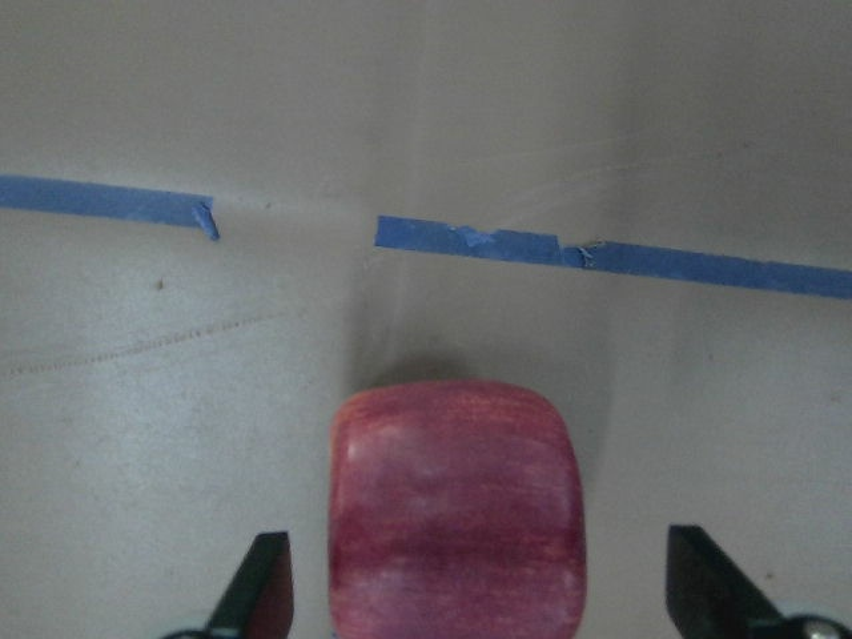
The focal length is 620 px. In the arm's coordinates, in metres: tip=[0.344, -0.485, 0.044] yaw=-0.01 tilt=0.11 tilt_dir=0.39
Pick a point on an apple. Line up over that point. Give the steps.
Apple: at (457, 535)
Going straight down, the gripper lands at: (474, 542)
Error right in the image ≈ -0.006 m
Error up in the image ≈ 0.010 m
Image right, in the arm's axes = (cos(yaw), sin(yaw)) = (cos(-0.01), sin(-0.01)) = (1.000, -0.010)
Image up, in the arm's axes = (-sin(yaw), cos(yaw)) = (0.010, 1.000)
Move = error right × image right + error up × image up = -0.006 × (1.000, -0.010) + 0.010 × (0.010, 1.000) = (-0.006, 0.010) m
New position = tip + move = (0.344, -0.485) + (-0.006, 0.010) = (0.338, -0.475) m
Length of the move = √((-0.006)² + 0.010²) = 0.012 m
Lined up to begin with (within 0.02 m)? 0.012 < 0.02, so yes
